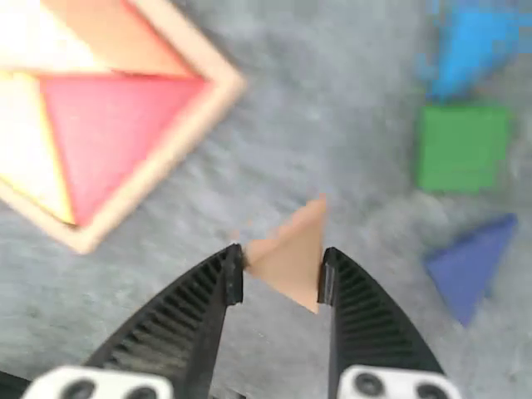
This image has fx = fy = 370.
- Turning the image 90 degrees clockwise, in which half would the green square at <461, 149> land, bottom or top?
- Bottom
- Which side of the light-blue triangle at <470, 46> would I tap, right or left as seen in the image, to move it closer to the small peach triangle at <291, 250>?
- Right
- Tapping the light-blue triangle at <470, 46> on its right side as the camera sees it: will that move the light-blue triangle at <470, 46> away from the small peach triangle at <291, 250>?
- No
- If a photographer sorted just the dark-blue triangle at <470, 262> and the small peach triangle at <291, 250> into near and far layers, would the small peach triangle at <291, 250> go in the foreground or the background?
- The foreground
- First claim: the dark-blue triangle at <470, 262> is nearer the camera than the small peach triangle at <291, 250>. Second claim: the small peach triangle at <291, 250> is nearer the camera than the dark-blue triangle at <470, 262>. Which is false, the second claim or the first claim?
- The first claim
